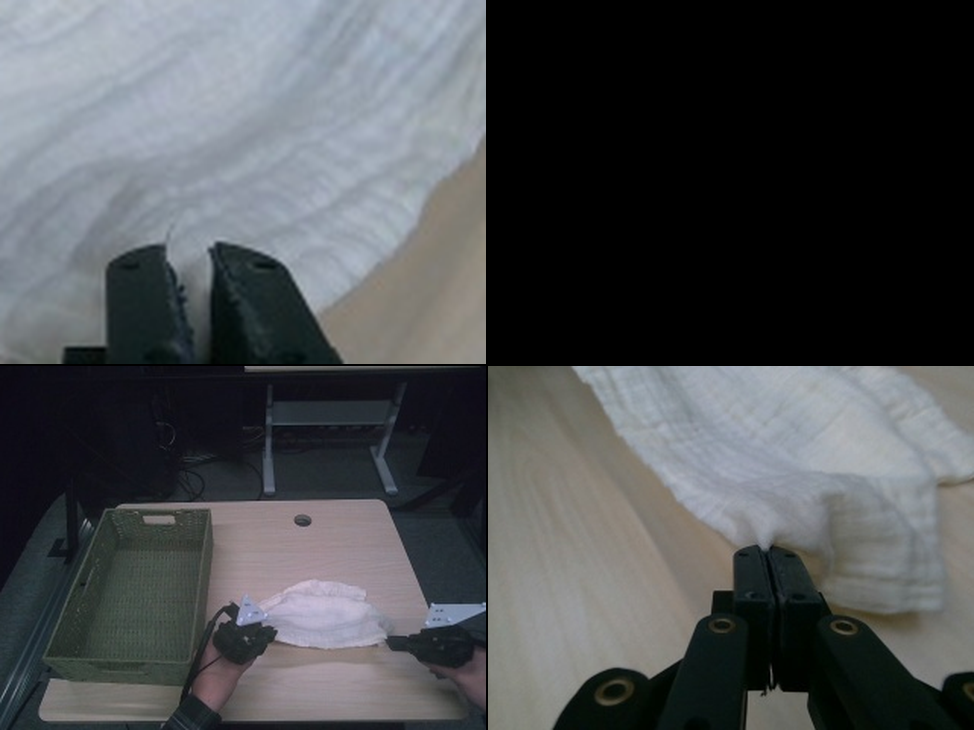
Query: The point at (280,56): how much farther than the point at (385,182)?
A: 8.3 cm
B: 2.4 cm
C: 4.4 cm
Result: C
Query: Camera distance of the fabric @ (222,93)?
A: 22.1 cm
B: 32.4 cm
Result: A
Query: Give the depth of the point at (368,358) relative to the camera.
A: 39.4 cm
B: 19.6 cm
C: 9.7 cm
D: 79.4 cm
Result: B
